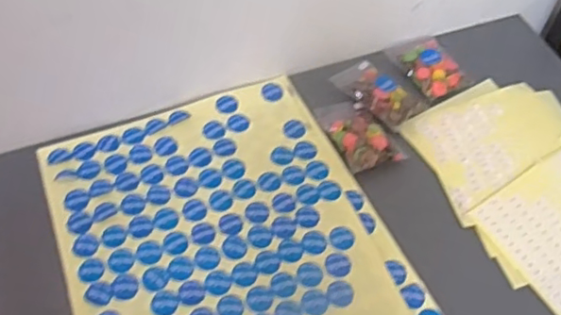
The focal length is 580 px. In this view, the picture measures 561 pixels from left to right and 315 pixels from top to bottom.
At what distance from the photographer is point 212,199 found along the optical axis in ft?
2.210

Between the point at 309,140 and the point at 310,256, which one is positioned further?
the point at 309,140

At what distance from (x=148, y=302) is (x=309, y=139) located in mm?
270

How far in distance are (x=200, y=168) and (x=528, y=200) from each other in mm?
389

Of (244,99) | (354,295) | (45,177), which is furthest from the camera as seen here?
(244,99)

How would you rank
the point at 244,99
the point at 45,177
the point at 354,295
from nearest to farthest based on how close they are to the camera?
the point at 354,295, the point at 45,177, the point at 244,99

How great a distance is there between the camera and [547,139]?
714mm

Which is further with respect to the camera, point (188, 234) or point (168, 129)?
point (168, 129)

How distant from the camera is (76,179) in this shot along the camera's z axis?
68.5 centimetres

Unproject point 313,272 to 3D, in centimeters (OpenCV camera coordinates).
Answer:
(3.6, 12.4, 62.7)

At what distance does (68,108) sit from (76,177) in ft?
1.186

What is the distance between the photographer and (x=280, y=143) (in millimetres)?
719

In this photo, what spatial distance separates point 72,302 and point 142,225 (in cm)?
10.5

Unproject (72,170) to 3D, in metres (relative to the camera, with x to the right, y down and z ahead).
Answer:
(-0.245, 0.015, 0.690)

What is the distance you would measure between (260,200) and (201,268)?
10.3 centimetres

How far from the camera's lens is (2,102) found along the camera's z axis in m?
0.916

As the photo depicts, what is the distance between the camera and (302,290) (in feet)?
2.025

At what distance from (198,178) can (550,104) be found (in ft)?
1.526

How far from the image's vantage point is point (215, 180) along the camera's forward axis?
0.687 m

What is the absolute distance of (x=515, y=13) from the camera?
84.5cm

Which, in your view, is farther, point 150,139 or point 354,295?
point 150,139

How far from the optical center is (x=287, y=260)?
24.96 inches

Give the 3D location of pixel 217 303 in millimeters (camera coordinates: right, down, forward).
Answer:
(-65, 152, 608)
